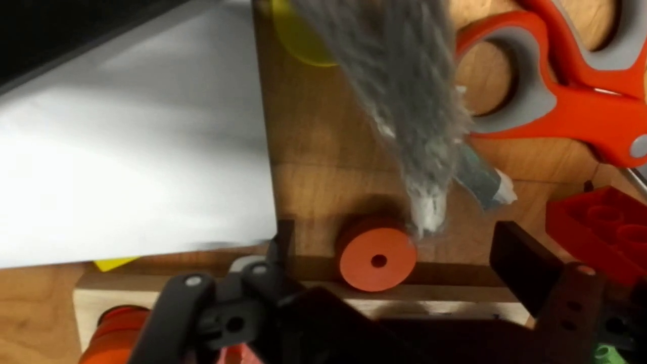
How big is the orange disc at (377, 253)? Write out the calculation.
True size ≈ 3.4 cm
Edge pixels: (343, 277), (406, 234)
Apparent size = √((406 − 343)² + (277 − 234)²) = 76 px
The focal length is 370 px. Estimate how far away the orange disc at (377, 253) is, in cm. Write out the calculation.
Distance = focal length × true size / apparent size = 370 × 3.4 / 76 = 16.6 cm
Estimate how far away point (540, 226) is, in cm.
17.9
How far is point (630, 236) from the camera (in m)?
0.15
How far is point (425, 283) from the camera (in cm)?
18.6
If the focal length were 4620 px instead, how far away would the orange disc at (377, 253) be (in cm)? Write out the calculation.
Distance = focal length × true size / apparent size = 4620 × 3.4 / 76 = 206.7 cm
